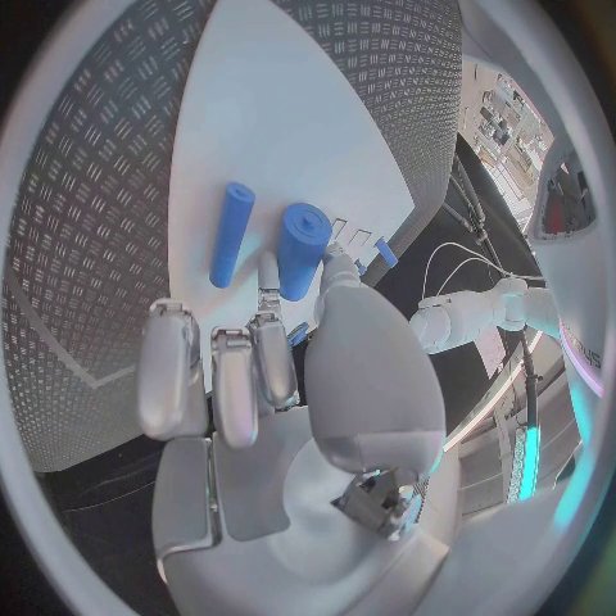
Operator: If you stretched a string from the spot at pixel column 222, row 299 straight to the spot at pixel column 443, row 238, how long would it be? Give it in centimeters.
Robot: 85.4
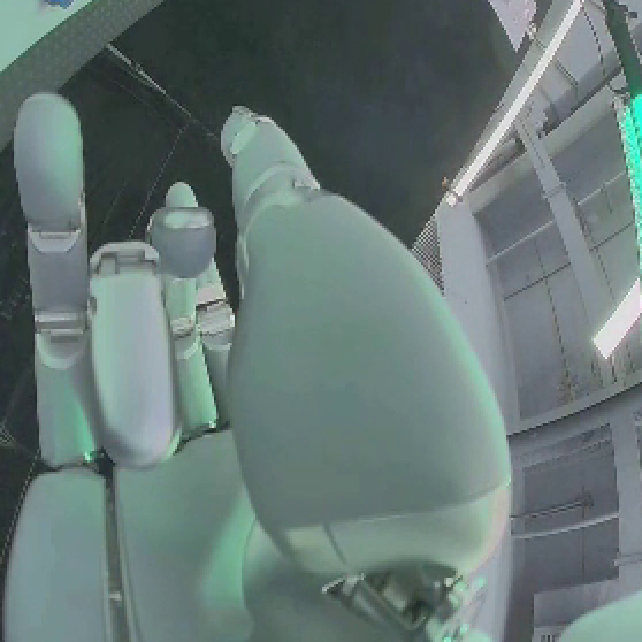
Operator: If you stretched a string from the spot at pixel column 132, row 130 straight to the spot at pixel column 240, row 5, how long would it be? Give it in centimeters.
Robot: 44.3
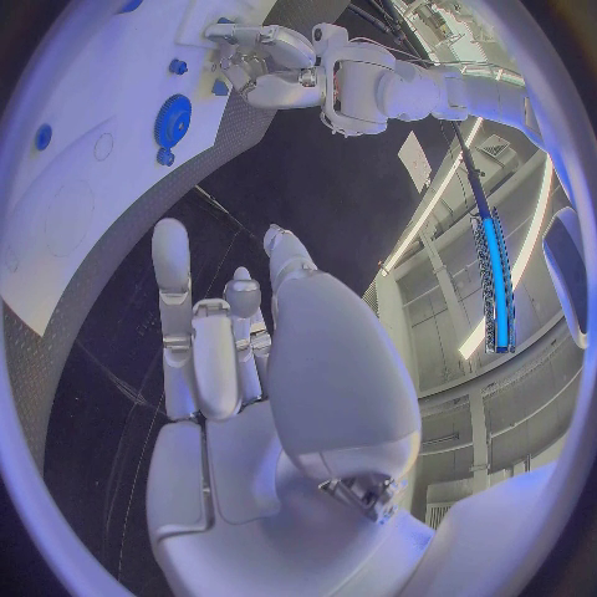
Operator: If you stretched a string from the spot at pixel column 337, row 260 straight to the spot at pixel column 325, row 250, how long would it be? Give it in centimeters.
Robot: 10.3
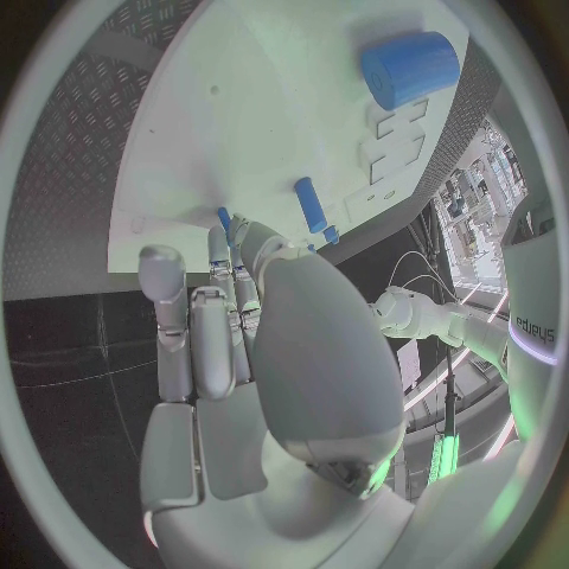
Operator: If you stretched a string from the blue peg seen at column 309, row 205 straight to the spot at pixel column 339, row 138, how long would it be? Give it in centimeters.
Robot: 5.6
